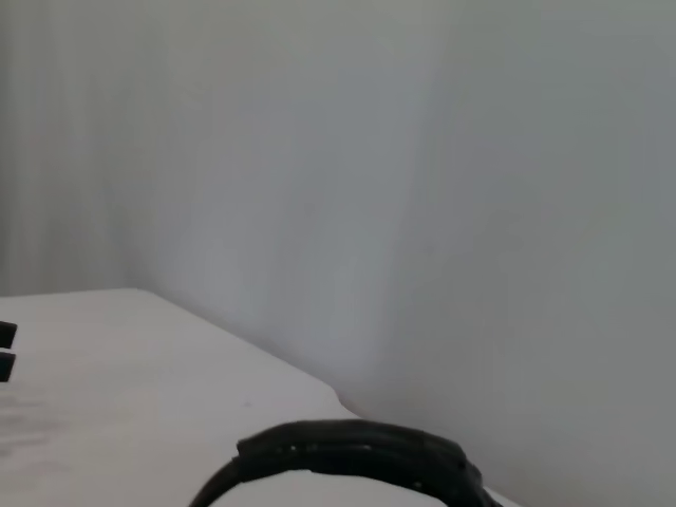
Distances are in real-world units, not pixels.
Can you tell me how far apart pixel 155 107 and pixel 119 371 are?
0.421 metres

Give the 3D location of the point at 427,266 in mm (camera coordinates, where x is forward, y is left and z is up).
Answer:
(562, -72, -10)

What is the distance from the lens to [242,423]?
1.739 ft

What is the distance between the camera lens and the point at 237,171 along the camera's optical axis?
75.7 cm

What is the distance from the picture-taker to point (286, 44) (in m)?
0.678

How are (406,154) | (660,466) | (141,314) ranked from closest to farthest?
(660,466)
(406,154)
(141,314)

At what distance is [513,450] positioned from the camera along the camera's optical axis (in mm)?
510

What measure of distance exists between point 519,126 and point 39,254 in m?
1.043

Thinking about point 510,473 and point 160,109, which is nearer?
point 510,473

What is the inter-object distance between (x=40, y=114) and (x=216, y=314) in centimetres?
64.1

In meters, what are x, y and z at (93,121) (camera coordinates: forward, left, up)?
(1.029, 0.402, 0.213)

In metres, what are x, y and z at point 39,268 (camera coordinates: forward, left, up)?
(1.246, 0.590, -0.026)

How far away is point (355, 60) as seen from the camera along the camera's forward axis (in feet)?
1.996

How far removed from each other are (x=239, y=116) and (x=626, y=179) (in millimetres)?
455

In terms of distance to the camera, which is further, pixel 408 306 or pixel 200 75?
pixel 200 75

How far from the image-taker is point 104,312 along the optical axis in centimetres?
78.5

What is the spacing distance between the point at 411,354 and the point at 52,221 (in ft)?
2.831

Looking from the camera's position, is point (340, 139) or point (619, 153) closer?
point (619, 153)

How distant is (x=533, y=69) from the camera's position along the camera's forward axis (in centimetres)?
48.0

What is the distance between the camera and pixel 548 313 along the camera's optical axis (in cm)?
48.2

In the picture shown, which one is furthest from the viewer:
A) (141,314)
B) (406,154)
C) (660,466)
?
(141,314)

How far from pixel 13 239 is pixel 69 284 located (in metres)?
0.286

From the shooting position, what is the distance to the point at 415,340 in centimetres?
57.6
